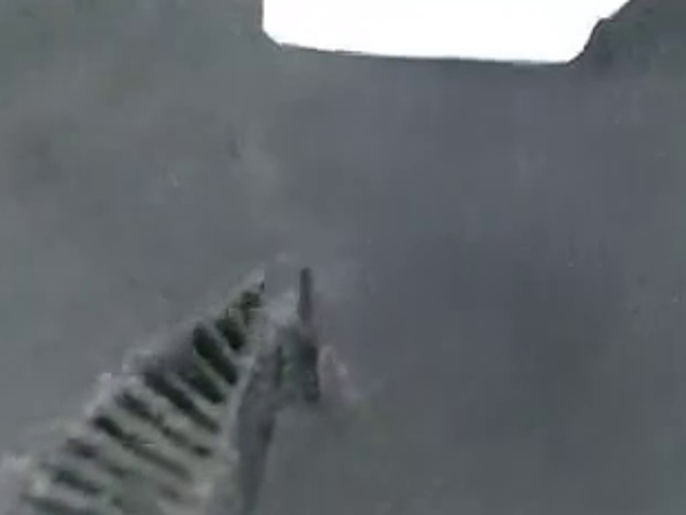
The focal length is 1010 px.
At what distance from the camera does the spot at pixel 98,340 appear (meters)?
approx. 0.174 meters
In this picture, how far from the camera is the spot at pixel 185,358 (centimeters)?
approx. 10.7 centimeters
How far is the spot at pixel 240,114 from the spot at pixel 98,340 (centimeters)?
approx. 4.5 centimeters
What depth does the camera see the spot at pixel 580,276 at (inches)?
approx. 7.2 inches
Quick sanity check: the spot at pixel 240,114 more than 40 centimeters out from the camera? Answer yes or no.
no
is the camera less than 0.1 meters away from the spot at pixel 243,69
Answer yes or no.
no
